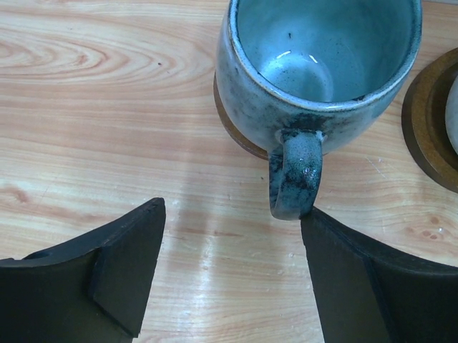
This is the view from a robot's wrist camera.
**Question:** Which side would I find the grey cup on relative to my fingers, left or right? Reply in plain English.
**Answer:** That's right.

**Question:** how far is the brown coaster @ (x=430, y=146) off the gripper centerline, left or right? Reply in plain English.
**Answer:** 13.4 centimeters right or so.

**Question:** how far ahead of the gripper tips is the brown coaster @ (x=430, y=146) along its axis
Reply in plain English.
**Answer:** Roughly 5.6 centimeters.

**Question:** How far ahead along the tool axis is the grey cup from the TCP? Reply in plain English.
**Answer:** 9.5 centimeters more.

